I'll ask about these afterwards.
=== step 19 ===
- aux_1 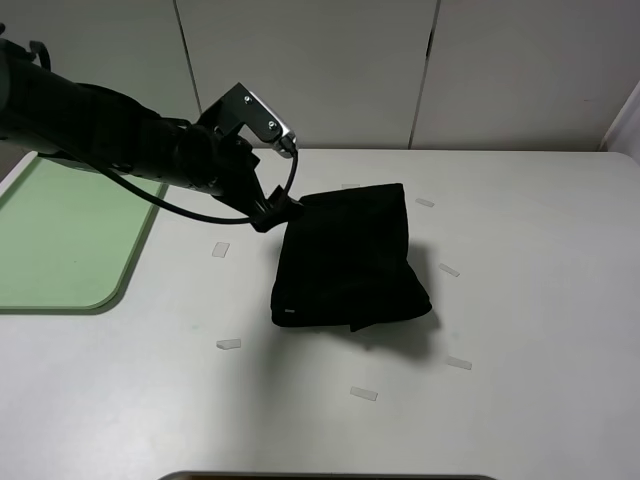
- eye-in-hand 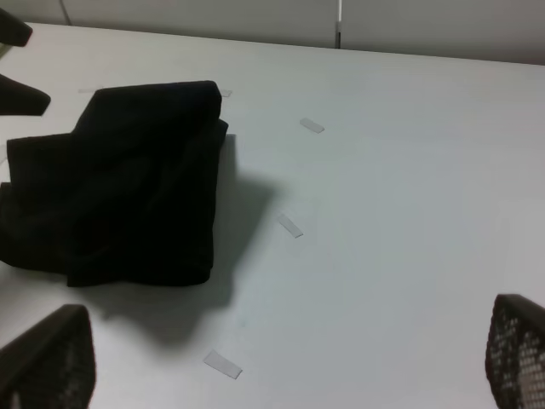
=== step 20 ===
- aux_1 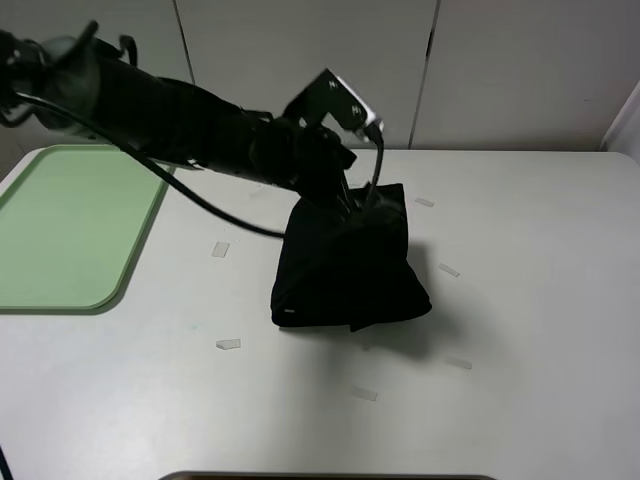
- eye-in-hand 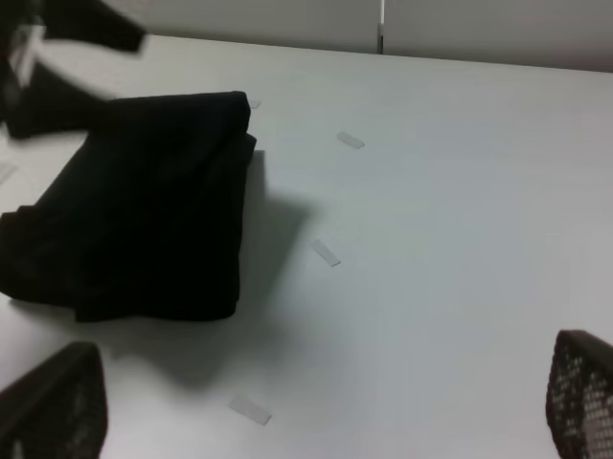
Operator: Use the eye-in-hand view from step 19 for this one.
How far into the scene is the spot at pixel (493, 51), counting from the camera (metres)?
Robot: About 0.660 m
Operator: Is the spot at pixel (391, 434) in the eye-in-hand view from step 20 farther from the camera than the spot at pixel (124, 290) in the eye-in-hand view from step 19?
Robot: No
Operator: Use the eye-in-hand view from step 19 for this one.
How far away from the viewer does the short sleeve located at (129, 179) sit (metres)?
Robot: About 0.426 m
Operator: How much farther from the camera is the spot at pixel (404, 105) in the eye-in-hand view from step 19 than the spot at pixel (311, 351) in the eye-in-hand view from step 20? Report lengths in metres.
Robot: 0.175 m
